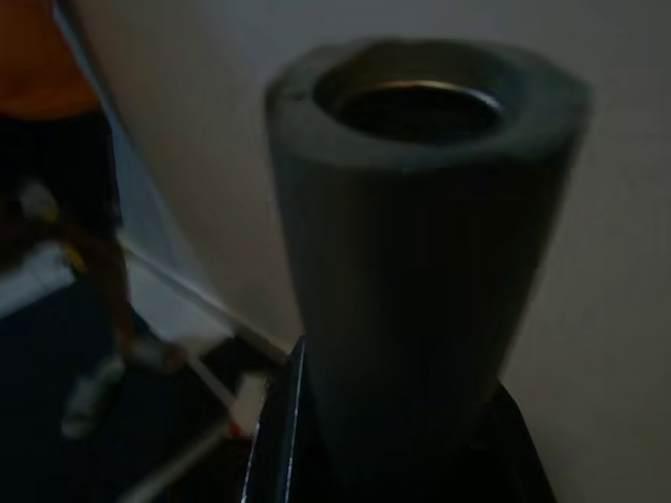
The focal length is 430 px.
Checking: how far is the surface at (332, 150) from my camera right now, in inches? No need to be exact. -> 3 in, roughly.
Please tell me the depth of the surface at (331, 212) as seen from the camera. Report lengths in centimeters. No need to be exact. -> 7 cm, roughly.
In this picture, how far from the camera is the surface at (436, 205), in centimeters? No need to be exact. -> About 6 cm.
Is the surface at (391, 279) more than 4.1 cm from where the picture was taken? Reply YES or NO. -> YES.
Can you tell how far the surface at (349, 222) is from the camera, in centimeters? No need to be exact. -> I'd estimate 7 cm.
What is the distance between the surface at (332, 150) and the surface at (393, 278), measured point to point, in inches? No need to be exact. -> Approximately 1 in.
